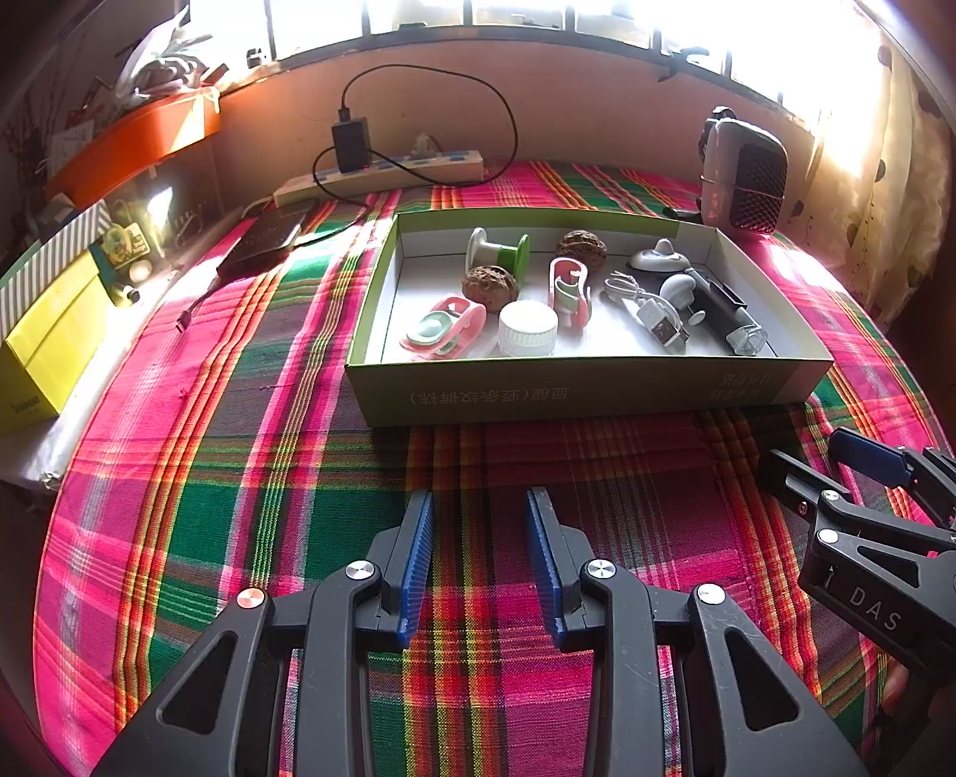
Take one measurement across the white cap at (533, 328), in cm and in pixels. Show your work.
Physical size ≈ 2.6 cm
Edge pixels: (499, 328), (557, 328)
Apparent size = 557 - 499 = 58 px
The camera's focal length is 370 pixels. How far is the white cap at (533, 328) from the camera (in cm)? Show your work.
Depth = focal length × physical size / apparent size = 370 × 2.6 / 58 = 16.6 cm
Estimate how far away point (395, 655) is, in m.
0.10
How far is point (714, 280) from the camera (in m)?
0.23
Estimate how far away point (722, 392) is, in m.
0.14
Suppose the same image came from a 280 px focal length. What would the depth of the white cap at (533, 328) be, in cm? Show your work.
Depth = focal length × physical size / apparent size = 280 × 2.6 / 58 = 12.6 cm
